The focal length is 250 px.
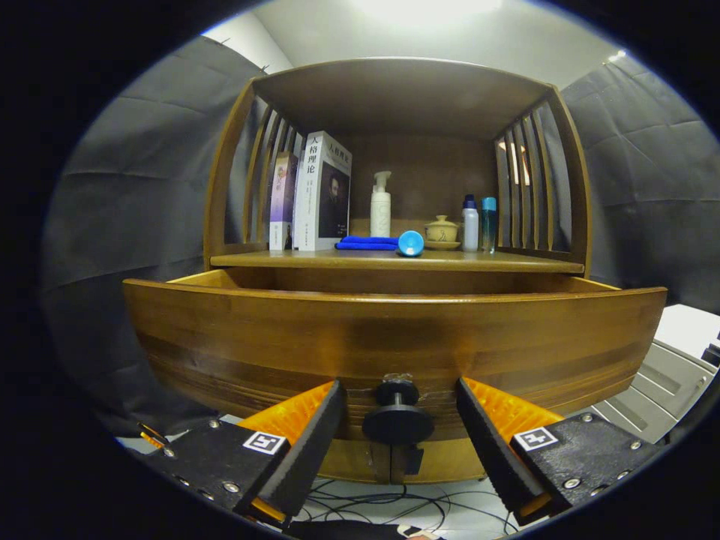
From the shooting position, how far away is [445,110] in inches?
16.62

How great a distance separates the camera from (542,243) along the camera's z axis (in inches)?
14.10

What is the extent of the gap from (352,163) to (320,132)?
21.8 cm

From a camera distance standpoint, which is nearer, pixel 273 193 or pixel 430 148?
pixel 273 193

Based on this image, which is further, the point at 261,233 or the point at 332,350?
the point at 261,233

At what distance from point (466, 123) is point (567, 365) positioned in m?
0.62

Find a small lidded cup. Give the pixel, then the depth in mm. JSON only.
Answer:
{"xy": [442, 231], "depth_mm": 483}

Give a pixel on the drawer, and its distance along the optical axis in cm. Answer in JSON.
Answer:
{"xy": [388, 338], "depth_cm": 13.9}

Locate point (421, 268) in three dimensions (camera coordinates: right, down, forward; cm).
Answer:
(7.0, -0.2, 27.1)

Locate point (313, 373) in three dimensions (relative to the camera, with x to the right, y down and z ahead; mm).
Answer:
(-33, 78, 150)

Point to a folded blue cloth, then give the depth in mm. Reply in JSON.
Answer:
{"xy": [364, 245], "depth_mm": 477}

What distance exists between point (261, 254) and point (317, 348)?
27.2cm

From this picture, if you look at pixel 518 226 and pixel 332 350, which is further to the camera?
pixel 518 226

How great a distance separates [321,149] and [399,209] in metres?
0.29

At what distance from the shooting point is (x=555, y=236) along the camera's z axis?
332 mm

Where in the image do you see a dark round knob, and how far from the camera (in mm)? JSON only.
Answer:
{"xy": [398, 414], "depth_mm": 104}

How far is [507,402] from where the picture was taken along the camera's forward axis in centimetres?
9.3

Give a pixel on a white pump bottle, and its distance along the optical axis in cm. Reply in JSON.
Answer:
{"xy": [380, 204], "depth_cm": 51.9}

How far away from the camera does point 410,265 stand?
0.893 ft

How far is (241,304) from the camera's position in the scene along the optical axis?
0.15 m

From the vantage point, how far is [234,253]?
14.86 inches

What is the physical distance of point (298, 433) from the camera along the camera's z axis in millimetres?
85
